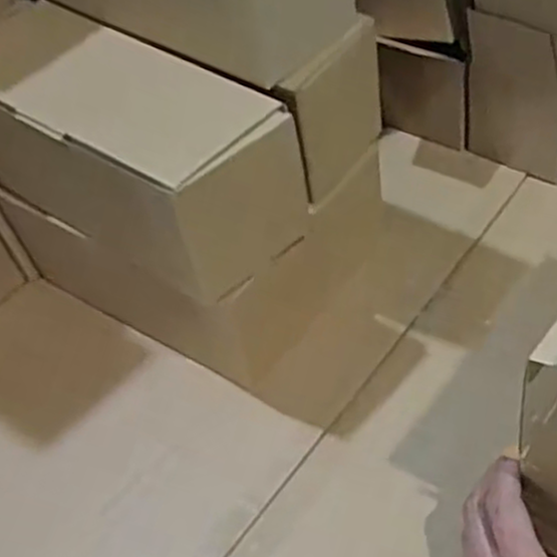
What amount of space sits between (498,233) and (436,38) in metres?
0.168

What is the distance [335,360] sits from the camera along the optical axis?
62.2cm

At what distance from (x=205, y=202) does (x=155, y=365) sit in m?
0.199

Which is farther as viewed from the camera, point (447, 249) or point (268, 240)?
point (447, 249)

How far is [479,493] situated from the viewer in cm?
42.6

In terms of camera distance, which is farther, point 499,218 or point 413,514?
point 499,218

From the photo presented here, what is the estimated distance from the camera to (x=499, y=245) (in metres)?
0.647

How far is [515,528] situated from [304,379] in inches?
9.64

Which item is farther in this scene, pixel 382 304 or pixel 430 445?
pixel 382 304

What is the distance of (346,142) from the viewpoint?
571 millimetres

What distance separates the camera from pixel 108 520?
541 mm

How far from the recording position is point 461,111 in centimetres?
70.5

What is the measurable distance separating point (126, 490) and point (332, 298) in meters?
0.206

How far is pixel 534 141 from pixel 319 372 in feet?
0.906

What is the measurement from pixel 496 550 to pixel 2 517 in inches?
13.41

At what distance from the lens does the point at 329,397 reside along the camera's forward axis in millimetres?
616

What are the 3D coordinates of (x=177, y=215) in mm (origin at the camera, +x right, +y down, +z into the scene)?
(-53, -34, 461)

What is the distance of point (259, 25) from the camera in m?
0.482

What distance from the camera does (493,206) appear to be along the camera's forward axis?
0.684 metres

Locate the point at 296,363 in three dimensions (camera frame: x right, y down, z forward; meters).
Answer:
(0.016, 0.066, 0.611)

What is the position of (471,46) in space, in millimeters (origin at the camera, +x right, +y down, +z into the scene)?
(159, -189, 642)
